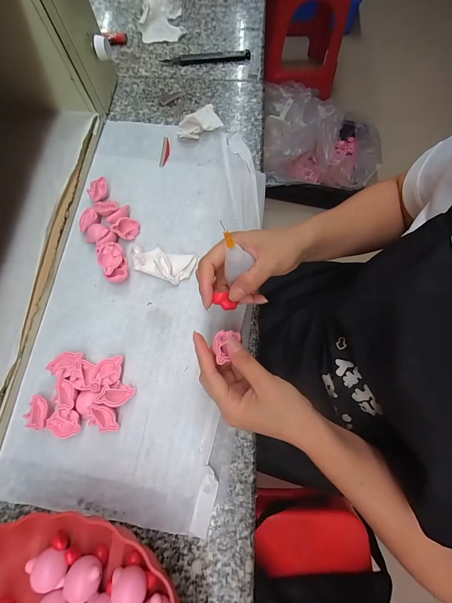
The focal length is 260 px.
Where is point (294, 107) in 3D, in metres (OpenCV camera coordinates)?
(0.330, -0.934, 1.241)

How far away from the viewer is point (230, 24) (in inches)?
19.58

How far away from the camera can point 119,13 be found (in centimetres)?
50.4

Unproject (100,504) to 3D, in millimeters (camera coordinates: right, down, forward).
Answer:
(-126, 204, 260)

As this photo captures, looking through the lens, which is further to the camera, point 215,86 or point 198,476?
point 215,86

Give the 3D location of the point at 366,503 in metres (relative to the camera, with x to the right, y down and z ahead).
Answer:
(0.124, 0.178, 0.226)

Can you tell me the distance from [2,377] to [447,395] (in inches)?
15.99

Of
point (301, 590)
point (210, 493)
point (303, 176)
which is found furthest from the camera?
point (303, 176)

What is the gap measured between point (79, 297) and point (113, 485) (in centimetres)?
21.4

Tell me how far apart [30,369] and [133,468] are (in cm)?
16.6

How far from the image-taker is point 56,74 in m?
0.347

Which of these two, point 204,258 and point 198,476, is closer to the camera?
point 204,258

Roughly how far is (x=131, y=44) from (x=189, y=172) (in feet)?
1.085

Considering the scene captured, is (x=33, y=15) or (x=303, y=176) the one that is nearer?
(x=33, y=15)

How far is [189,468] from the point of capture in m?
0.265

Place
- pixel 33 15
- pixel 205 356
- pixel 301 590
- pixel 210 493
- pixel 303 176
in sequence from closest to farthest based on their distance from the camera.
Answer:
pixel 205 356 < pixel 210 493 < pixel 33 15 < pixel 301 590 < pixel 303 176

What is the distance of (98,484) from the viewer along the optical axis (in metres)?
0.264

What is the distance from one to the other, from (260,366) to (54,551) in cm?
25.2

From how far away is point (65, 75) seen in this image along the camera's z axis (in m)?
0.345

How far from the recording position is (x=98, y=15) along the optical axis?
504 mm

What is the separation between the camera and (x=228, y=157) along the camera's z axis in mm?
386

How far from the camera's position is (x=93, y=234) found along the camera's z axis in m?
0.335

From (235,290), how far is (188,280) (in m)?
0.111
